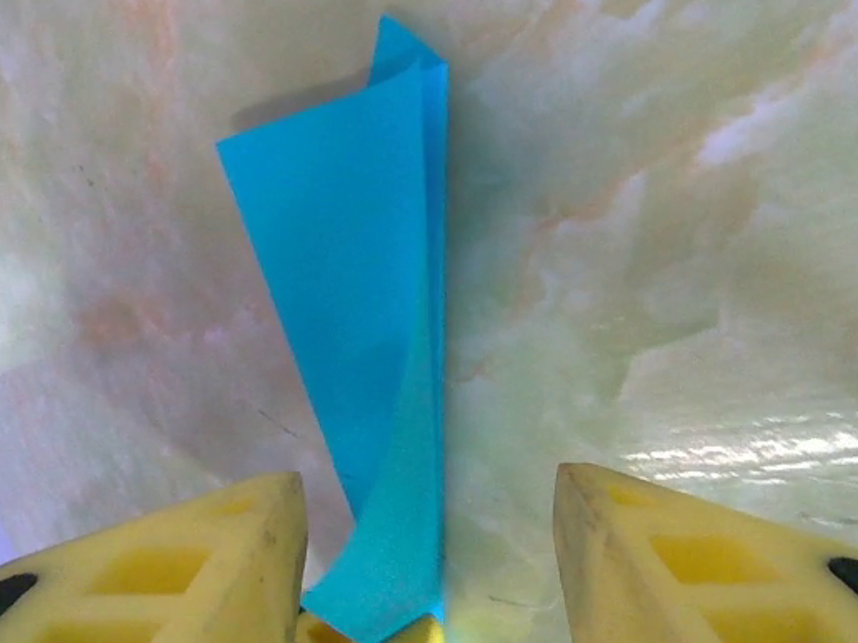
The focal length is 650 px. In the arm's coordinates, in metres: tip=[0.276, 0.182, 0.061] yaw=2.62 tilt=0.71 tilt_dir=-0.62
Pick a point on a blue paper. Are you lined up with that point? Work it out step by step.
Blue paper: pixel (340, 182)
Where the gripper would land, going straight down: (591, 358)
Gap right in the image ~ -0.065 m
Gap up in the image ~ 0.027 m
Image right, in the arm's axes = (cos(yaw), sin(yaw)) = (cos(2.62), sin(2.62)) = (-0.867, 0.498)
Image up, in the arm's axes = (-sin(yaw), cos(yaw)) = (-0.498, -0.867)
Move = gap right * image right + gap up * image up = -0.065 * (-0.867, 0.498) + 0.027 * (-0.498, -0.867) = (0.043, -0.056) m
New position = tip + move = (0.276, 0.182) + (0.043, -0.056) = (0.319, 0.126) m
Length of the move = sqrt(0.043**2 + (-0.056)**2) = 0.071 m
Lined up (within 0.02 m)? 0.071 >= 0.02, so no
